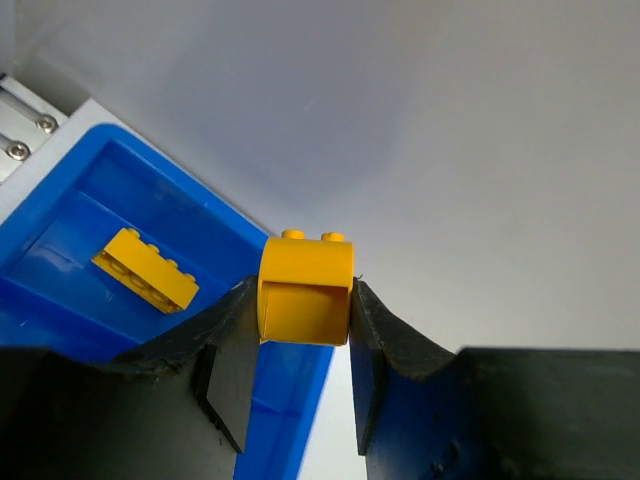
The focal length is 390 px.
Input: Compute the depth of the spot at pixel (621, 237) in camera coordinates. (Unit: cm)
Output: Approx. 24.4 cm
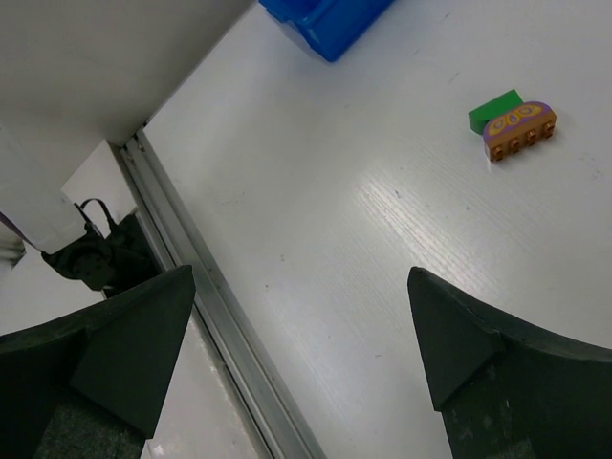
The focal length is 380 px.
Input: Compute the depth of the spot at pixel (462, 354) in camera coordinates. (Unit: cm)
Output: Approx. 9.4 cm
